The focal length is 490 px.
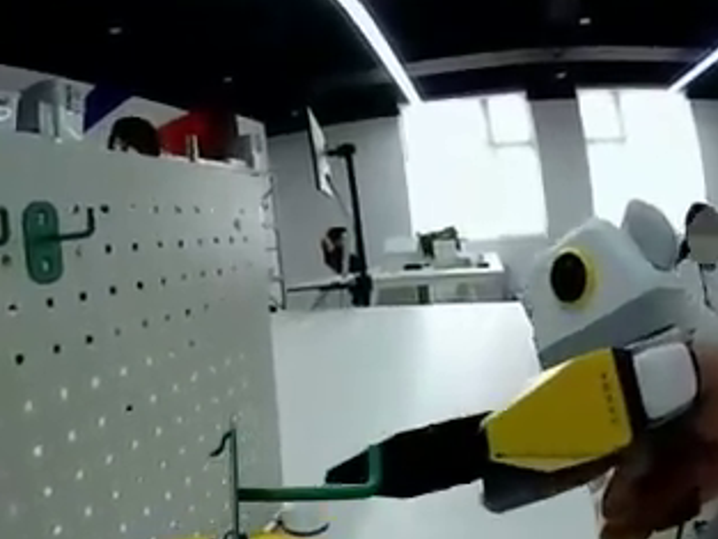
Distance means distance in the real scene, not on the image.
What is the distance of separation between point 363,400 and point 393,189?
483.3cm

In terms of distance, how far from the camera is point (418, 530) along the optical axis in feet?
1.492

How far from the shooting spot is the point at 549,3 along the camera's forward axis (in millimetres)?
3663

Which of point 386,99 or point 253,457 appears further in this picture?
point 386,99

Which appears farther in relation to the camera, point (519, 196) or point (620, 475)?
point (519, 196)

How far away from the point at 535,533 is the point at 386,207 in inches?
206.55

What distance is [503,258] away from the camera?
17.198 feet

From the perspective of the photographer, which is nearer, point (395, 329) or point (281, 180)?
point (395, 329)

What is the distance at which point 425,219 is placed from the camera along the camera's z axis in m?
5.482

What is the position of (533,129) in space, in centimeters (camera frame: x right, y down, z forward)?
(212.8, -162.0, 531.9)

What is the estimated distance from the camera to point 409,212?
5.520m

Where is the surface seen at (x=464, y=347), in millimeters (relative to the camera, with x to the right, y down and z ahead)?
(285, 197, 1256)

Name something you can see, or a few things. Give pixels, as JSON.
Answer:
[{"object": "windows", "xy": [524, 163]}]

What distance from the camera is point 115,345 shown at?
267 millimetres

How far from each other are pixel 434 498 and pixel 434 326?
1.052 metres

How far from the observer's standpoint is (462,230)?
17.680ft

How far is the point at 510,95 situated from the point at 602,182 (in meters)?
1.473

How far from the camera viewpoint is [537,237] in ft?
17.051
